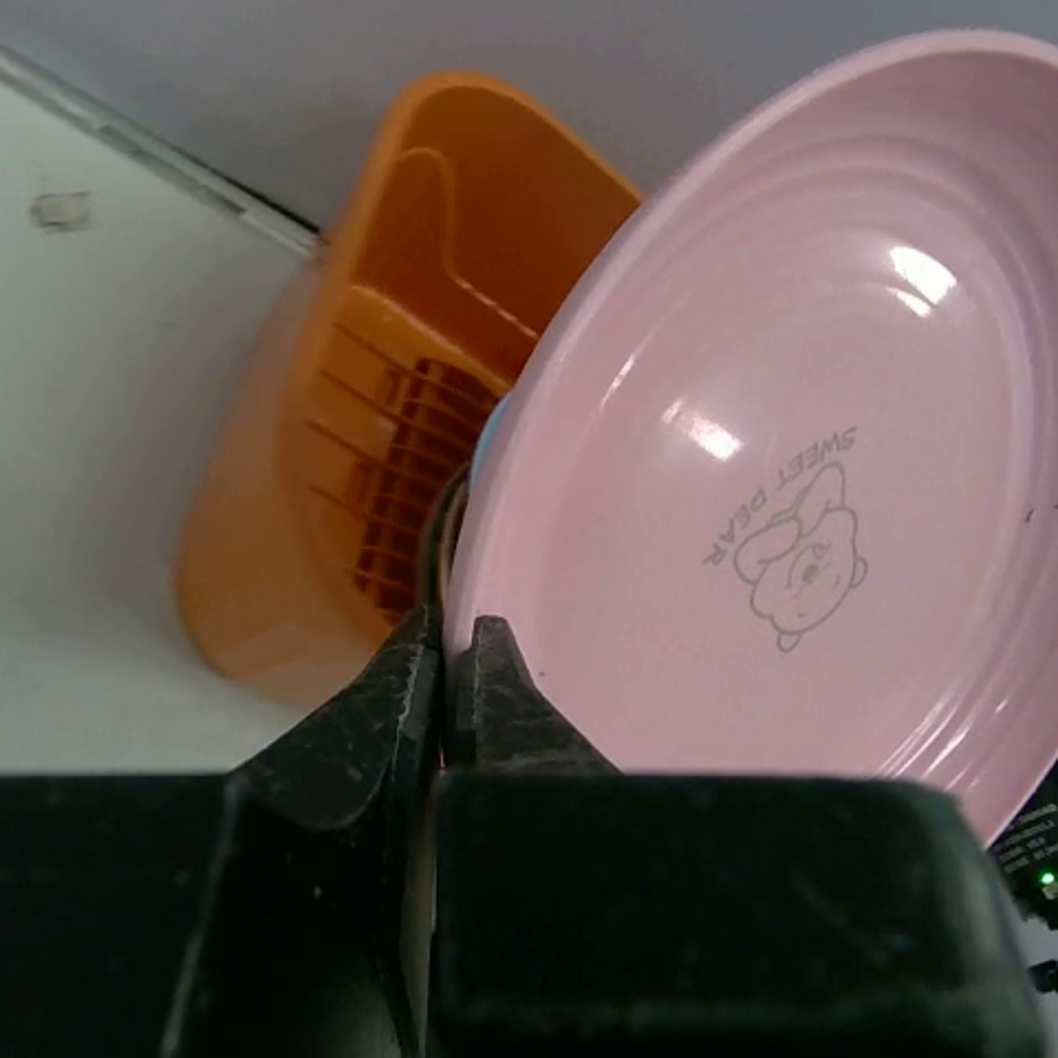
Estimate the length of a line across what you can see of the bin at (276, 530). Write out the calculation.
Real size ≈ 28.9 cm
Edge pixels: (222, 673), (539, 108)
Size in pixels = sqrt((539 - 222)^2 + (673 - 108)^2) = 648 px
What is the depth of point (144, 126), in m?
0.462
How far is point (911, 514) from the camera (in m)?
0.192
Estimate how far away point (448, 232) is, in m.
0.452
